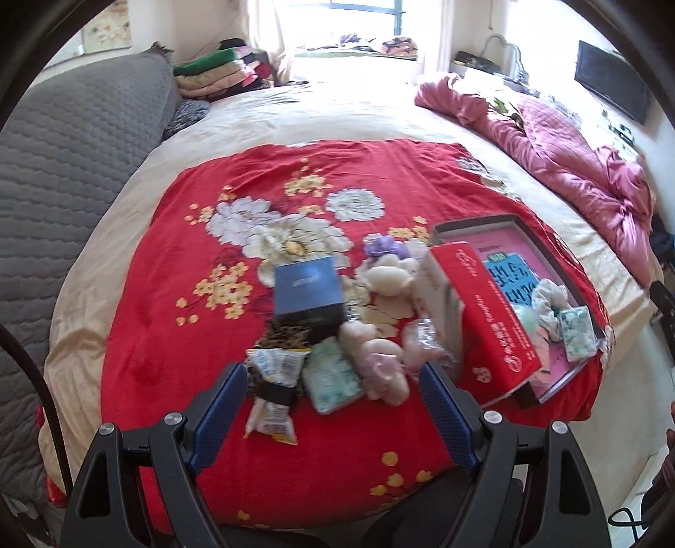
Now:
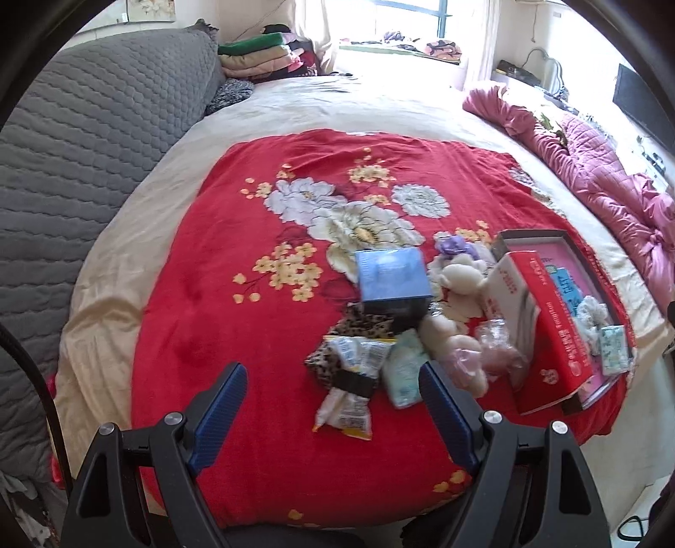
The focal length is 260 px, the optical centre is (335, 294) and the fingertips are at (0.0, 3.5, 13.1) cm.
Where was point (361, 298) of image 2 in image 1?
[274, 312]
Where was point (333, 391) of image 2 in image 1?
[257, 401]
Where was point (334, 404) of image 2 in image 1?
[257, 412]
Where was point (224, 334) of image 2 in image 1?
[170, 354]
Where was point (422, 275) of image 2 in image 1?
[334, 283]
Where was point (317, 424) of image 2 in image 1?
[247, 431]
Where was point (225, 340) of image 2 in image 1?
[172, 359]
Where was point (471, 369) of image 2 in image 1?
[387, 373]
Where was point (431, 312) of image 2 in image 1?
[347, 318]
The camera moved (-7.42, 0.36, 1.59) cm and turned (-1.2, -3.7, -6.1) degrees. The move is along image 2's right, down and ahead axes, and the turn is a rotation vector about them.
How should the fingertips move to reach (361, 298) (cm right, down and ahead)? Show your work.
In image 1: (274, 312)
Lens distortion: small
Without the rotation = (274, 312) rotated by (1.2, 3.7, 6.1) degrees = (290, 301)
Shift in x = 290 - 361 = -71 px
Pixels from centre = 290 - 335 = -45 px
Depth = (focal length × move right - pixels from centre × move ahead) / shift = (260 × (-7.42) - (-45) × 1.59) / (-71) = (-1929.2 - (-71.55)) / (-71) = -1857.65 / (-71) = 26.2 cm
Right of the camera = (x - centre x) × depth / focal length = (361 - 335) × 26.2 / 260 = 2.6 cm
Down from the camera = (y - centre y) × depth / focal length = (298 - 294) × 26.2 / 260 = 0.4 cm
From the fingertips = (right, down, depth) - fingertips = (2.6, 0.4, 26.2) - (0.0, 3.5, 13.1) = (2.6, -3.1, 13.1) cm
Between the fingers? no
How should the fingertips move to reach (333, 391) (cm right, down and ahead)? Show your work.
In image 1: (257, 401)
Lens distortion: too large to triangulate
Depth ≈ 23.7 cm
Right of the camera ≈ -0.1 cm
Down from the camera ≈ 9.3 cm
From the fingertips = (right, down, depth) - fingertips = (-0.1, 9.3, 23.7) - (0.0, 3.5, 13.1) = (-0.1, 5.8, 10.6) cm
Between the fingers? no
